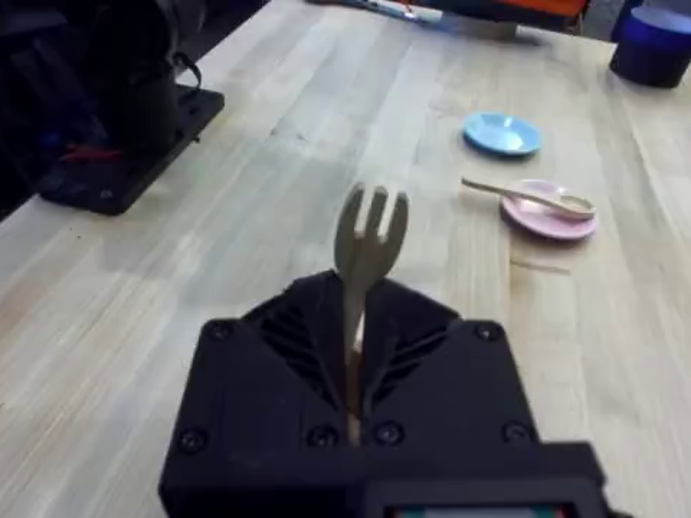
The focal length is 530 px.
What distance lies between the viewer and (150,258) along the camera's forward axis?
0.360m

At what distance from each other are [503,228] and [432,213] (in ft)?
0.191

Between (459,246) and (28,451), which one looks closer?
(28,451)

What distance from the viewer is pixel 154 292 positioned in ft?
1.111

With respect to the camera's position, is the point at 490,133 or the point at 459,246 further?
the point at 490,133

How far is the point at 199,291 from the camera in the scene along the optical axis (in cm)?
34.3

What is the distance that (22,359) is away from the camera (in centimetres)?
29.4

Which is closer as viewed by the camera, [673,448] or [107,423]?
[107,423]

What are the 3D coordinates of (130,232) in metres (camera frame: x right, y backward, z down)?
(-0.154, -0.378, -0.019)

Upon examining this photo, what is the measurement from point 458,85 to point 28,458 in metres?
0.559

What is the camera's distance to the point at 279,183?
1.443 ft

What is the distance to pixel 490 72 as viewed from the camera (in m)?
0.667

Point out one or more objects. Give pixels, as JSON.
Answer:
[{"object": "wooden fork", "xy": [364, 281]}]

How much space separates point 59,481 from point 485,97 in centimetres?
55.2

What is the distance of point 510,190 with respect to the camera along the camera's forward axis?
1.432 ft

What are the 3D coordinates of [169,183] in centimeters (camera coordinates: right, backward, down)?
(-14.2, -42.5, -6.1)

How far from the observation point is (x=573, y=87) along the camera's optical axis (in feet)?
2.165

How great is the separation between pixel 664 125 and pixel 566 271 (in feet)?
1.098
